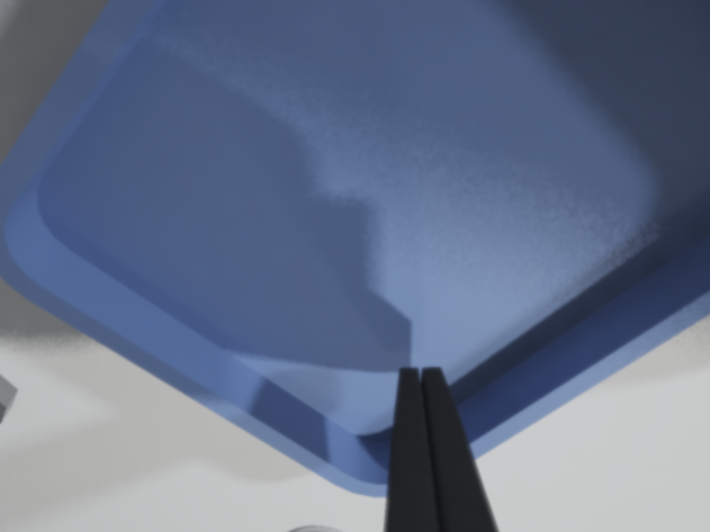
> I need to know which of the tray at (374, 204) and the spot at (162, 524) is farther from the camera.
spot at (162, 524)
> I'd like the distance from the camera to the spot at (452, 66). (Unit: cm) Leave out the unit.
12.1
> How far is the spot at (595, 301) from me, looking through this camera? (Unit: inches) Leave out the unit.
5.9
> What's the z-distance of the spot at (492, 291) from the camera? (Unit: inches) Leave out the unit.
5.9
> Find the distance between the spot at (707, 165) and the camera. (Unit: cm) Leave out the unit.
13.0
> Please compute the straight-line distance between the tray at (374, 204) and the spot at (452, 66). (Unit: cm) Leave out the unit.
3.3
